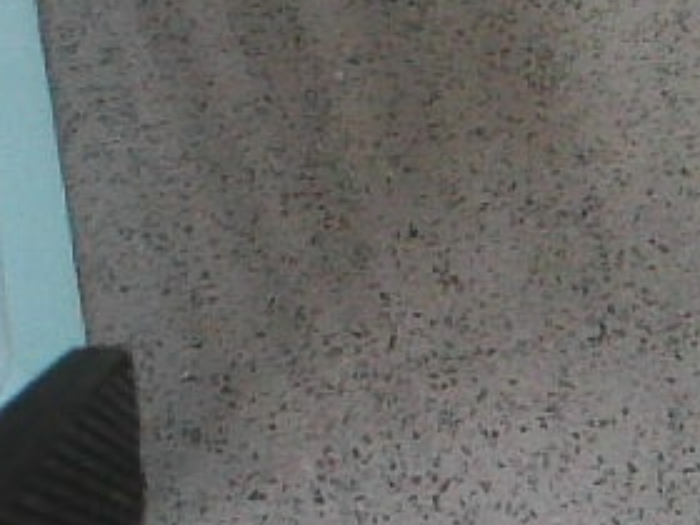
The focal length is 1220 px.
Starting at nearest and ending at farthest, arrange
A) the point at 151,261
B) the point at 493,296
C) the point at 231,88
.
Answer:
the point at 493,296 < the point at 151,261 < the point at 231,88

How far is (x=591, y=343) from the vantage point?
338mm

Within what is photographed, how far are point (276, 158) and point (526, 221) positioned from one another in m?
0.086

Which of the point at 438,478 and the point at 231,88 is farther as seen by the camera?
the point at 231,88

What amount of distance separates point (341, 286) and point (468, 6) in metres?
0.117

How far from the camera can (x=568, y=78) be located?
1.286 feet

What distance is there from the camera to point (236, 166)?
15.75 inches

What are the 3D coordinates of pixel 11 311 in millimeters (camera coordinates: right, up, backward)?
(-72, -10, -280)

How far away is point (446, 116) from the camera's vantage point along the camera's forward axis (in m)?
0.394

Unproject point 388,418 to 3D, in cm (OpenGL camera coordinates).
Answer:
(1.1, -4.2, -34.0)

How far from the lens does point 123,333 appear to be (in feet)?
1.223

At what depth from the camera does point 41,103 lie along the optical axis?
0.406m

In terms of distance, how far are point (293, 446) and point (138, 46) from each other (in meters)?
0.169

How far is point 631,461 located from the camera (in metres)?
0.318

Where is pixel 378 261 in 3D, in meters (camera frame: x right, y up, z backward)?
(0.009, 0.000, -0.368)

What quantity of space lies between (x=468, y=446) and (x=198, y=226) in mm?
114

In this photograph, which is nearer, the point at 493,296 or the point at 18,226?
the point at 18,226

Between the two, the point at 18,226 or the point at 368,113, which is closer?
the point at 18,226

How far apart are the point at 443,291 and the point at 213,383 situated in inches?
2.71

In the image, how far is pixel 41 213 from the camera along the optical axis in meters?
0.350

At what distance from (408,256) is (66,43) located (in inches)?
6.39

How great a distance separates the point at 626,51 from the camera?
0.393 m

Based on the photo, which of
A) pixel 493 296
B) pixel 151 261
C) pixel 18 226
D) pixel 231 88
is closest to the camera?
pixel 18 226
